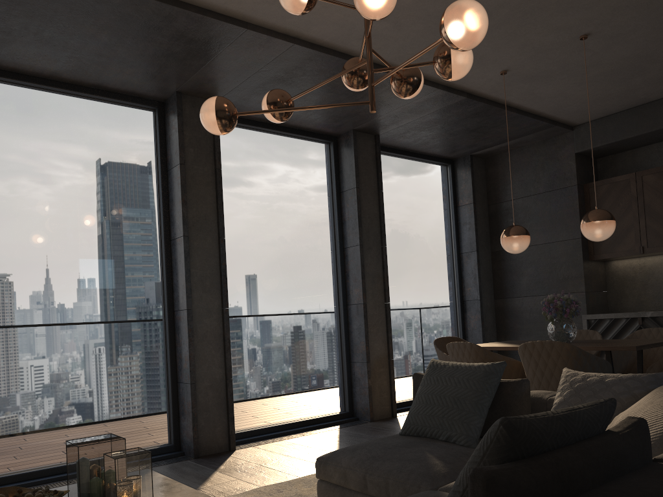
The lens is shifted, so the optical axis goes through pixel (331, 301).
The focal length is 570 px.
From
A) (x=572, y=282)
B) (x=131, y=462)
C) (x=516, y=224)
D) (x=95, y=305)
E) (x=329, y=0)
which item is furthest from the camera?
(x=516, y=224)

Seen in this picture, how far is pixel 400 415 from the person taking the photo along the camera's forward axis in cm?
609

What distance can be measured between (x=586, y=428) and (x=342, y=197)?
15.6 feet

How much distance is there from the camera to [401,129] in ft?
19.7

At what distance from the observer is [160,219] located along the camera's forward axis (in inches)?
191

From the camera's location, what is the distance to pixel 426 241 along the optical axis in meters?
6.92

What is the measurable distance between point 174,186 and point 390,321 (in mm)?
2601

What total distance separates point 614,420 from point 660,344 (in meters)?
1.86

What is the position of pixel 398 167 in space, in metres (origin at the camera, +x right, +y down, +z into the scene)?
(0.79, -1.57, 6.71)

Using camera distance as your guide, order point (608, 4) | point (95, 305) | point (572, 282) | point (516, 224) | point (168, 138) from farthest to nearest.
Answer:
point (516, 224)
point (572, 282)
point (168, 138)
point (95, 305)
point (608, 4)

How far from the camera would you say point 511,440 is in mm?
1355

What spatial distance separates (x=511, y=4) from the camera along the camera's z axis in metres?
3.77

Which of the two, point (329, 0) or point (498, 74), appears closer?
point (329, 0)

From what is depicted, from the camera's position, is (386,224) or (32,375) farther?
(386,224)

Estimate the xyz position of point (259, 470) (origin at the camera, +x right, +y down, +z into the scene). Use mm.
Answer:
(-513, 1218, 4097)

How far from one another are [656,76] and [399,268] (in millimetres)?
3063

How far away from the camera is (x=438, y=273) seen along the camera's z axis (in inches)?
276

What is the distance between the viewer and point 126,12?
3.52 meters

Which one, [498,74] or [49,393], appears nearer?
[49,393]

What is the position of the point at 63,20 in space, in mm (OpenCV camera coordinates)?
(-1668, -1749, 3563)

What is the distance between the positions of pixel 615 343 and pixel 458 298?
10.6 ft

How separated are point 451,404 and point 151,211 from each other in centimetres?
311

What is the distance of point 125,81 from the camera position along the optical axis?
4472mm
